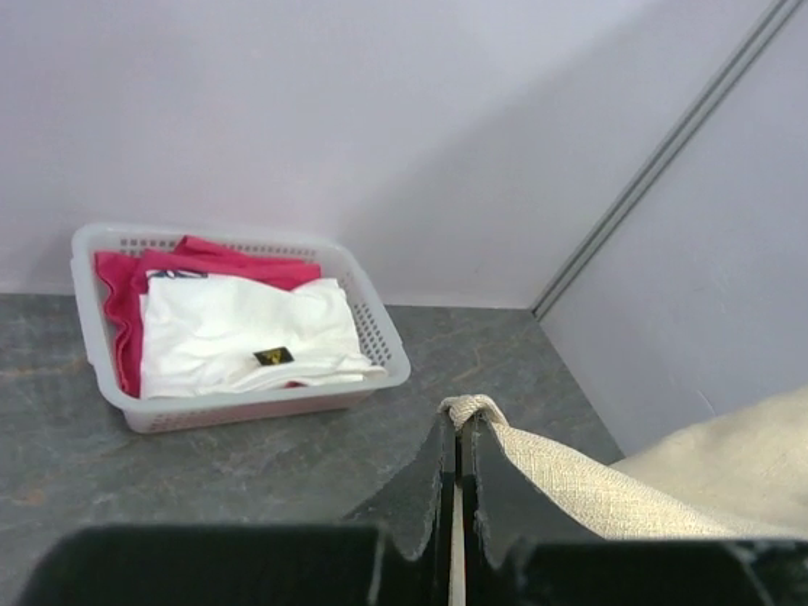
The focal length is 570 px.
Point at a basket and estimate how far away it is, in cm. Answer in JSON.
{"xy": [147, 413], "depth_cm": 52.5}
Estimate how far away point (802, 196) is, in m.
0.820
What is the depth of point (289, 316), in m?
0.721
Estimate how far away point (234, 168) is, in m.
0.671
